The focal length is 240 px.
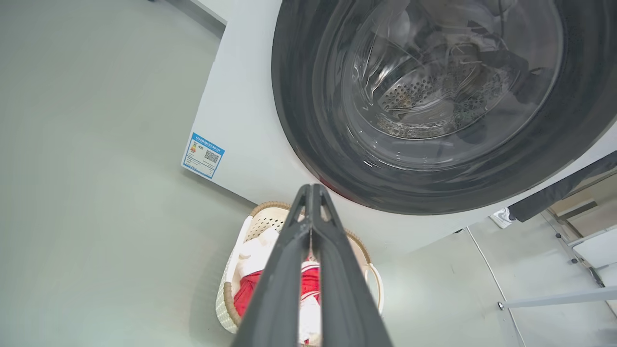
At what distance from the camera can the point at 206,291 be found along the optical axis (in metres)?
0.461

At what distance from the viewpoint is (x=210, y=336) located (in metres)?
0.425

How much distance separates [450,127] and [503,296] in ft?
3.908

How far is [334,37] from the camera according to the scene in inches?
12.23

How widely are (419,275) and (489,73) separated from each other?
815 mm

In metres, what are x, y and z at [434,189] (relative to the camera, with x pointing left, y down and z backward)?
(-0.245, 0.011, -0.457)

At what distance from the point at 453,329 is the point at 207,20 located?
1642 mm

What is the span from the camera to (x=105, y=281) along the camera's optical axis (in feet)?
1.247

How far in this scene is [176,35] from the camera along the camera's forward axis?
88.1cm

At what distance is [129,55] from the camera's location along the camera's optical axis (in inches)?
27.24

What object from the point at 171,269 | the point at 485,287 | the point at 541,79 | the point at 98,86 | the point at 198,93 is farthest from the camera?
the point at 485,287

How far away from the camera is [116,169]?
1.608 ft

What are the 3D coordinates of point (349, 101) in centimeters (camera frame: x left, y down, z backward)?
(-6.6, -13.6, -38.4)

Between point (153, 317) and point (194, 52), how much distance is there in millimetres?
911

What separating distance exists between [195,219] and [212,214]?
0.131 feet

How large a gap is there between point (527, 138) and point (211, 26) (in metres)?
1.265

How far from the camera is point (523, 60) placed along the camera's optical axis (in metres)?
0.310

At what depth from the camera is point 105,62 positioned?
0.622m

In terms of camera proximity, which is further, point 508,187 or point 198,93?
point 198,93

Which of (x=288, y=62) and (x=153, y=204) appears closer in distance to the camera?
(x=288, y=62)

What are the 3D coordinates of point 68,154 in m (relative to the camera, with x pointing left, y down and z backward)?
(0.487, -0.060, -0.450)

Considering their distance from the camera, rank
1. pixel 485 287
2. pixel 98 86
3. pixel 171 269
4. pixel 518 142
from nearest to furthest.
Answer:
1. pixel 518 142
2. pixel 171 269
3. pixel 98 86
4. pixel 485 287

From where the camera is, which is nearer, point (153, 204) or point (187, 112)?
point (153, 204)
